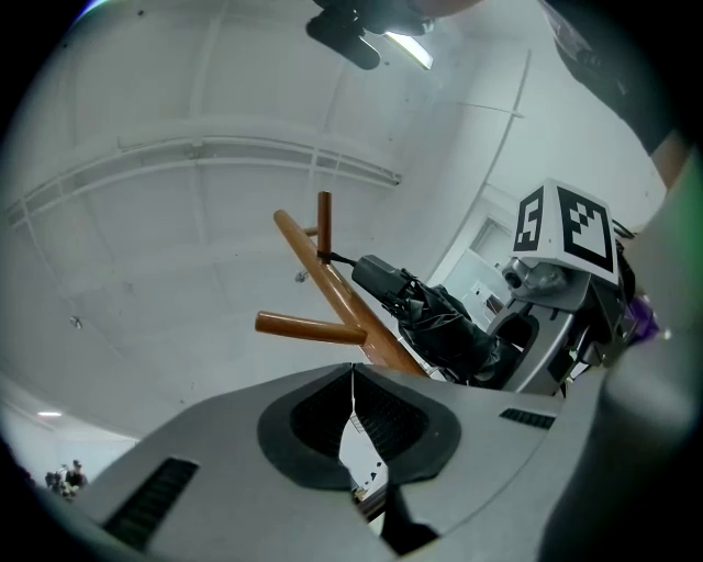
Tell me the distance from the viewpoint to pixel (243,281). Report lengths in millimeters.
about 2146 millimeters
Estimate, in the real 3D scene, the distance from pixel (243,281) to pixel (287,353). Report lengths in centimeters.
about 232.7 centimeters
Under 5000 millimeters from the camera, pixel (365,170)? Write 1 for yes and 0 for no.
1
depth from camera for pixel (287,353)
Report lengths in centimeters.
about 368.2 centimeters
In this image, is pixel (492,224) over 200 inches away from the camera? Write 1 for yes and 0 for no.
0
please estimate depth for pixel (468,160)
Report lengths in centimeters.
about 197.5 centimeters
